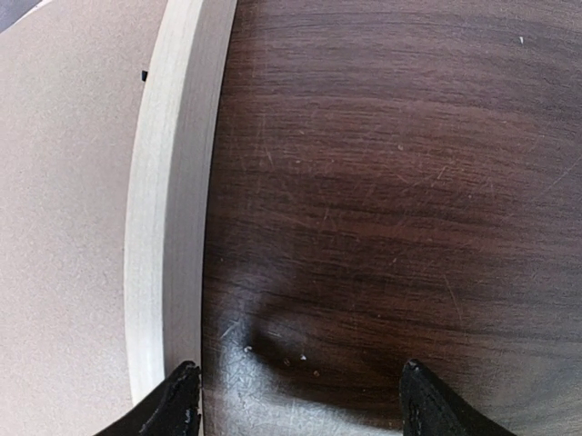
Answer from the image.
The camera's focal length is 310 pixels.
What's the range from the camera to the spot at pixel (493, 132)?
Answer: Maybe 3.5 in.
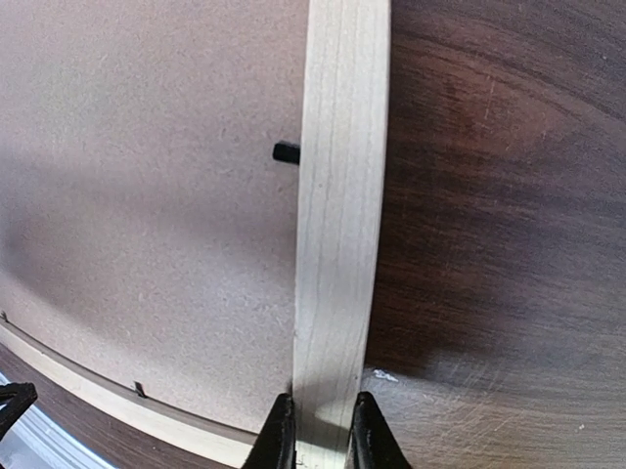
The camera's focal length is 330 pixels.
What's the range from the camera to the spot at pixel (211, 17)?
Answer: Maybe 3.2 in.
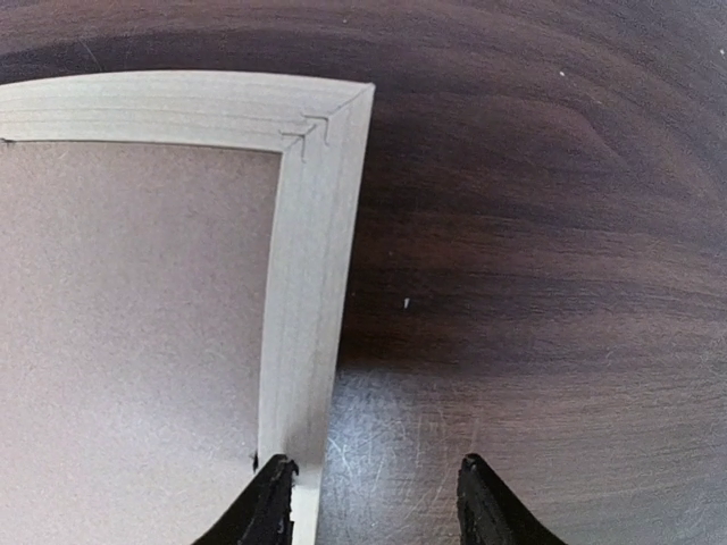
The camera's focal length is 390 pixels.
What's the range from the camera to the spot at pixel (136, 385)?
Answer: Maybe 3.8 in.
